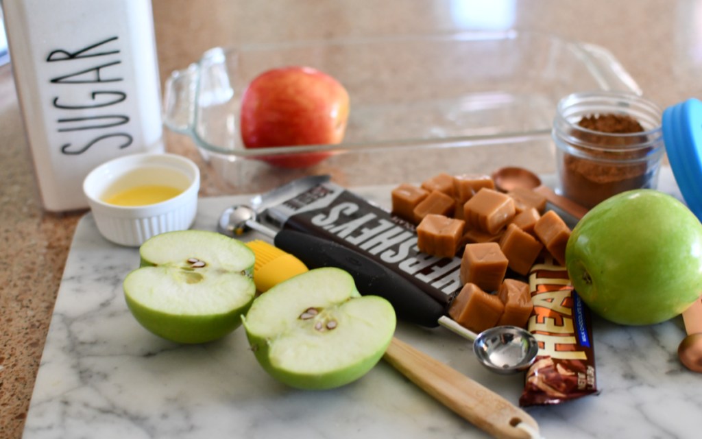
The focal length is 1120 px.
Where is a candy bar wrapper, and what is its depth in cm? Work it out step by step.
Position in the image: (559, 339)
Edges: (552, 259), (561, 401)
Size in the image = sqrt((561 - 552)^2 + (401 - 259)^2) = 142 px
True size: about 7.3 cm
Distance = focal length * true size / size in the image = 1120 * 7.3 / 142 = 57.6 cm
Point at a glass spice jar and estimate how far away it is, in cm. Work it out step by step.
Position in the image: (607, 145)
Edges: (559, 189), (652, 103)
Size in the image = sqrt((652 - 559)^2 + (189 - 103)^2) = 127 px
True size: about 8.0 cm
Distance = focal length * true size / size in the image = 1120 * 8.0 / 127 = 70.6 cm
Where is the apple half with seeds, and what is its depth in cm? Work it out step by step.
Position in the image: (319, 330)
Edges: (246, 333), (393, 327)
Size in the image = sqrt((393 - 246)^2 + (333 - 327)^2) = 147 px
True size: about 7.3 cm
Distance = focal length * true size / size in the image = 1120 * 7.3 / 147 = 55.6 cm
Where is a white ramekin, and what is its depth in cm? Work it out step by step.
Position in the image: (146, 215)
Edges: (90, 206), (199, 184)
Size in the image = sqrt((199 - 90)^2 + (206 - 184)^2) = 111 px
True size: about 6.8 cm
Distance = focal length * true size / size in the image = 1120 * 6.8 / 111 = 68.6 cm
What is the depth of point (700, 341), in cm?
58.0
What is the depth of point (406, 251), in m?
0.645
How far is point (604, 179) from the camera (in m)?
0.692
